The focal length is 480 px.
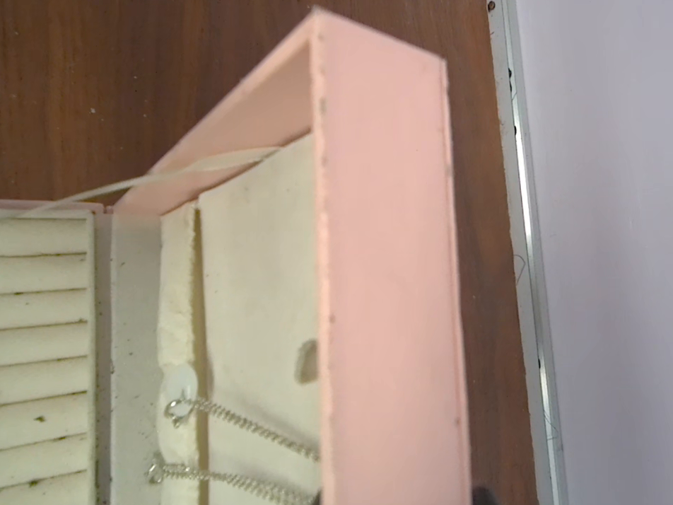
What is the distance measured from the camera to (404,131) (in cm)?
7.7

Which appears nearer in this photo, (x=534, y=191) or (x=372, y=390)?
(x=372, y=390)

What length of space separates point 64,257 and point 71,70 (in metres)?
0.121

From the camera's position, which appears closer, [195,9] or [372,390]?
[372,390]

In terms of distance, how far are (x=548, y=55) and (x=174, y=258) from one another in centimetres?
34.2

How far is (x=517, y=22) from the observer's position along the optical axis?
0.407 meters

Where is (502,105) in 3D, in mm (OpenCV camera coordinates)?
(156, -128, 421)

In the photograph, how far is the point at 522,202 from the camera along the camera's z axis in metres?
0.414

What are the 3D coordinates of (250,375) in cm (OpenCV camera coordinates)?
(-2.5, 3.4, 14.9)

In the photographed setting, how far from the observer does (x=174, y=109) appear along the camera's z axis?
0.307 m

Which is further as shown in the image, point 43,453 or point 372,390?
point 43,453

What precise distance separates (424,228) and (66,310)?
0.195 metres

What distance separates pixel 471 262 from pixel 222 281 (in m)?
0.287

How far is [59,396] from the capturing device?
0.720ft

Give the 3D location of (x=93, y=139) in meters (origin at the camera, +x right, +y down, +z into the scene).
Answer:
(-0.138, -0.062, 0.286)

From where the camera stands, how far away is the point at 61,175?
0.914 ft

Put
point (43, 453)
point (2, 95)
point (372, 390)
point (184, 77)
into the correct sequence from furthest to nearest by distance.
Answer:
point (184, 77)
point (2, 95)
point (43, 453)
point (372, 390)

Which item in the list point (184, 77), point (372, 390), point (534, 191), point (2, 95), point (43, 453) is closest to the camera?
point (372, 390)

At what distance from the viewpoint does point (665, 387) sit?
313 mm

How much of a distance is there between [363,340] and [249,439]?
0.097 m

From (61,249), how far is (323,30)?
19.1 cm

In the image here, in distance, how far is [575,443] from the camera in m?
0.380

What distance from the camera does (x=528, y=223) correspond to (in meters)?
0.410
